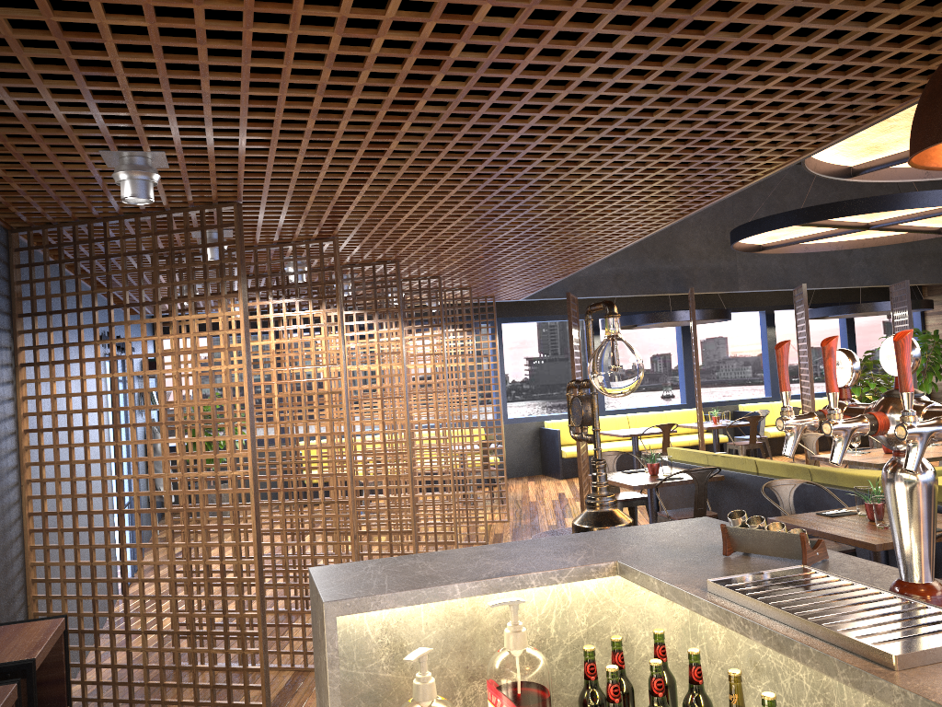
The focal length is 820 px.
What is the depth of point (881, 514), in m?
4.613
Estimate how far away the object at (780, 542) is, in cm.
160.5
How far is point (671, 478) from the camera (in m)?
7.135
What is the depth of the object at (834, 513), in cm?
516.9
